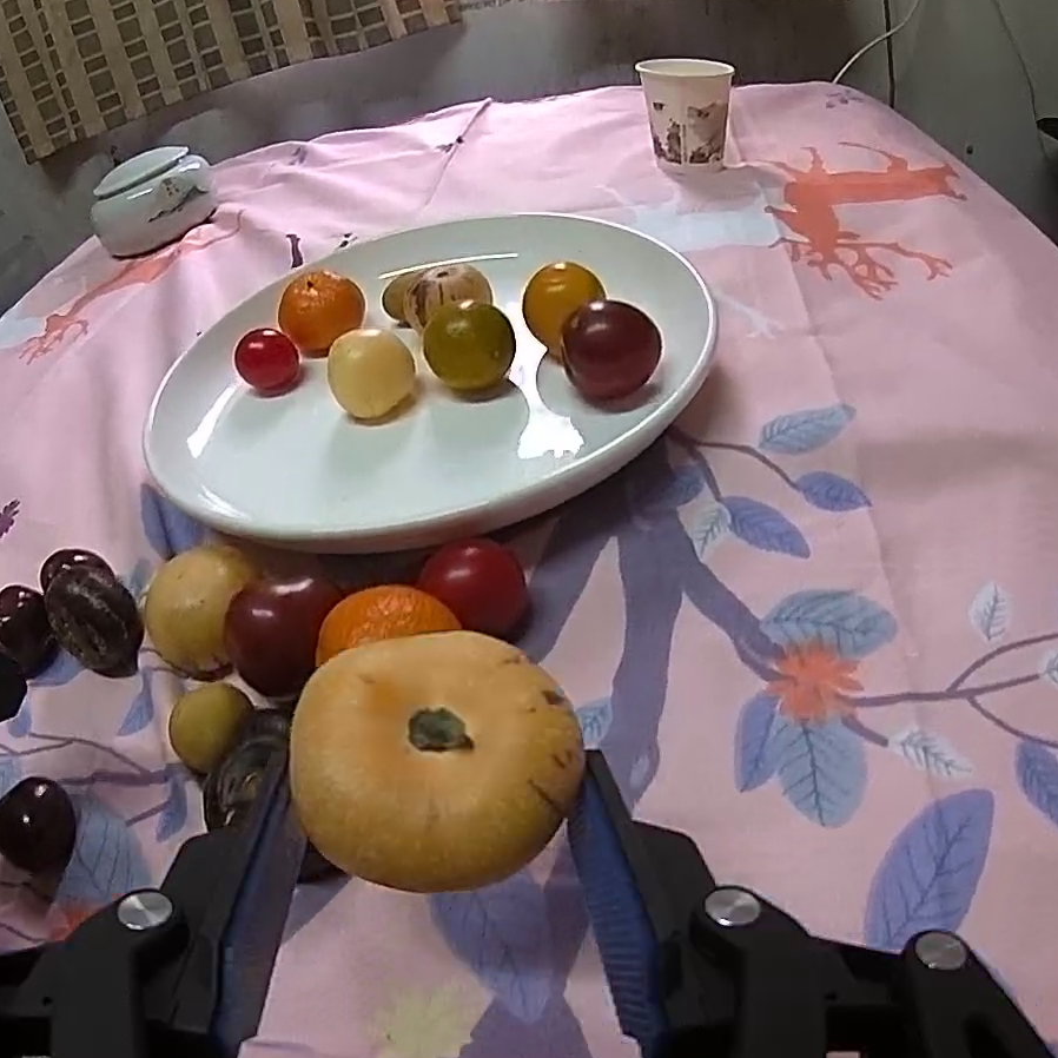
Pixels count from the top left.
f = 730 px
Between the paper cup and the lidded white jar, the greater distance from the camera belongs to the lidded white jar.
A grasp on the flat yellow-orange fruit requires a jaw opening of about 4.5 cm.
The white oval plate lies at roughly 28.5 cm from the camera.
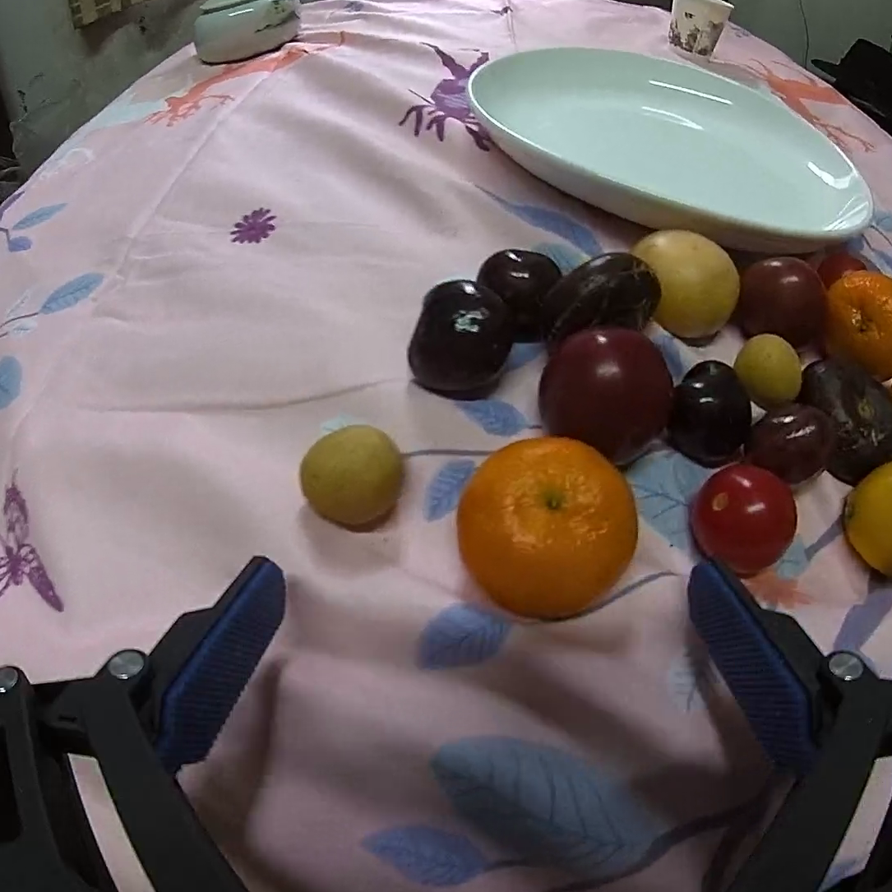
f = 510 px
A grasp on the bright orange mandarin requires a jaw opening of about 4.3 cm.
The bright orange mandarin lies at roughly 10.8 cm from the camera.
